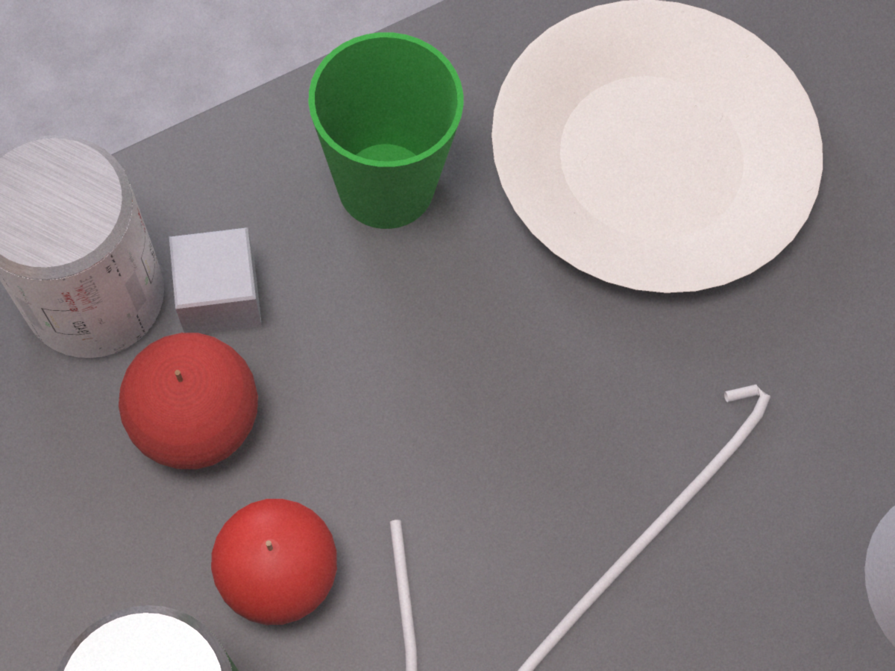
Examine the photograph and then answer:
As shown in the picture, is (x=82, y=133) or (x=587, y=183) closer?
(x=587, y=183)

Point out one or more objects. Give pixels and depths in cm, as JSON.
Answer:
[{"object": "cube", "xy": [215, 281], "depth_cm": 70.8}, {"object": "cup", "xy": [385, 121], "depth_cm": 76.4}]

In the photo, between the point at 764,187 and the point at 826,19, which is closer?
the point at 764,187

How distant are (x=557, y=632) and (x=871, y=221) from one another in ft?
0.960

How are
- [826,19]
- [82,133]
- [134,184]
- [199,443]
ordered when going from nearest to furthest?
1. [199,443]
2. [134,184]
3. [826,19]
4. [82,133]

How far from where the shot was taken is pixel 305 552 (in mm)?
648

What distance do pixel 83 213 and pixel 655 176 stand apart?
12.45 inches

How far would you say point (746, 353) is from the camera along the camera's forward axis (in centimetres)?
75.0

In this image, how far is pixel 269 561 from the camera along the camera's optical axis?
64.3cm

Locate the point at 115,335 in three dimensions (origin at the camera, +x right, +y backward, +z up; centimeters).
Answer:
(-16.8, -71.2, 0.0)

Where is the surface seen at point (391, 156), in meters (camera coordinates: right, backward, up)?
(-0.031, -0.779, 0.099)

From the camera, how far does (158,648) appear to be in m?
0.572

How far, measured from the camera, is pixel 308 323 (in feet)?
2.445

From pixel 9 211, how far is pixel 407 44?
21.1 cm

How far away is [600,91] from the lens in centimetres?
80.0

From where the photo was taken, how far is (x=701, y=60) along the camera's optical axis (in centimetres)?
80.3

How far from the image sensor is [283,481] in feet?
2.340

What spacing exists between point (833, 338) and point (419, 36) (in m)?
0.290
